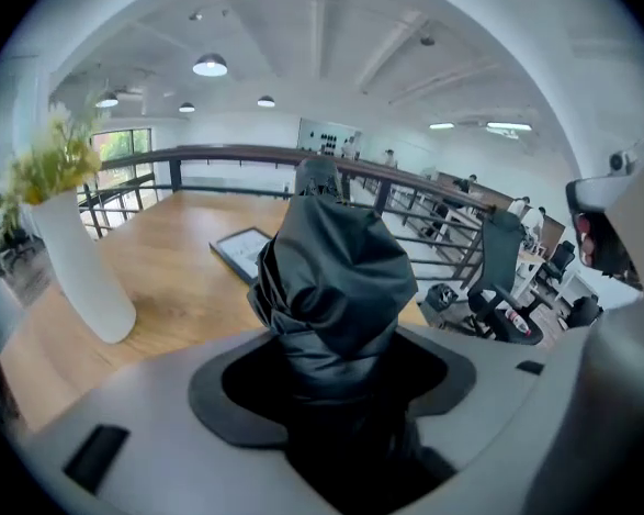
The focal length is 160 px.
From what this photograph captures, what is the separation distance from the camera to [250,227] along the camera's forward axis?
0.510 metres

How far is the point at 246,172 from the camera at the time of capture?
5.895m

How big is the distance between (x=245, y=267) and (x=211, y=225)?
0.911ft

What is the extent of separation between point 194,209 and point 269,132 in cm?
670.8

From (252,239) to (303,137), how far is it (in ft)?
24.480

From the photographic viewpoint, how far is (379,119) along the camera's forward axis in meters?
4.858

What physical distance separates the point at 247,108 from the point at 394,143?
231.65 inches

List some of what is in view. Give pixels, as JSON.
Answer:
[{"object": "umbrella", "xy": [332, 280]}]

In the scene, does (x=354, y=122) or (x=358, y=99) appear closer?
(x=358, y=99)

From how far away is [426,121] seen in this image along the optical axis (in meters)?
4.626

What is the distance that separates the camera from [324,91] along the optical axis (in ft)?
13.857

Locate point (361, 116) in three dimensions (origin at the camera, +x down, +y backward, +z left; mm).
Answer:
(-5261, -4879, -1455)

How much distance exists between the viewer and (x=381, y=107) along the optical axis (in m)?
4.497

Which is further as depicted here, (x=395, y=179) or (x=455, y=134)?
(x=455, y=134)

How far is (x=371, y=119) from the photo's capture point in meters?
4.888

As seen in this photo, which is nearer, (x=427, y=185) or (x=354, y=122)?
(x=427, y=185)

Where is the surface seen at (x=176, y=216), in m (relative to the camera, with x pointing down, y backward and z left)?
(-0.148, -0.516, 0.570)

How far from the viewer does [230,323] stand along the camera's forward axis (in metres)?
0.272
